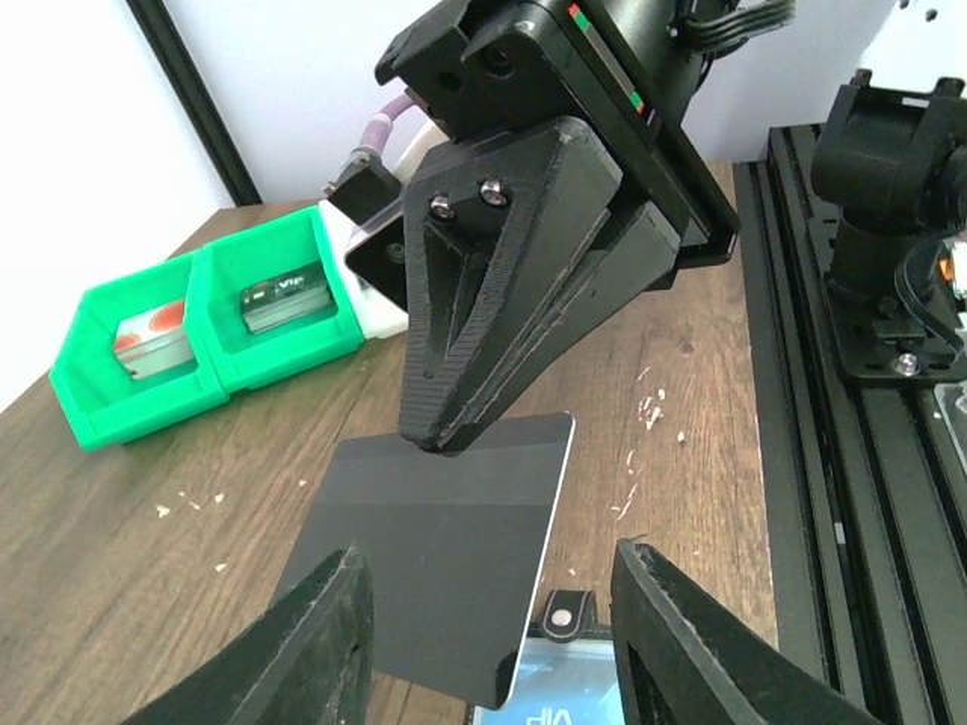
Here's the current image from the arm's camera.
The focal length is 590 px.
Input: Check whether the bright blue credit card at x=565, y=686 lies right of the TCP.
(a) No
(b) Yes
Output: (b) Yes
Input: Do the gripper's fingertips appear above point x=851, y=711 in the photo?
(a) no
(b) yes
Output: (b) yes
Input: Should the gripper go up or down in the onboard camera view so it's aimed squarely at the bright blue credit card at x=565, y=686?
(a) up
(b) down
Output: (b) down
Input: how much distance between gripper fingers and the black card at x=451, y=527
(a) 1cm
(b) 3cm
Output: (b) 3cm
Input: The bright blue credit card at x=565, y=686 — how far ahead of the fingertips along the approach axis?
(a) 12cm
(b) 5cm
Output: (a) 12cm
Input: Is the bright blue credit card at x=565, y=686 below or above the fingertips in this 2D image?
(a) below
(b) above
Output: (a) below
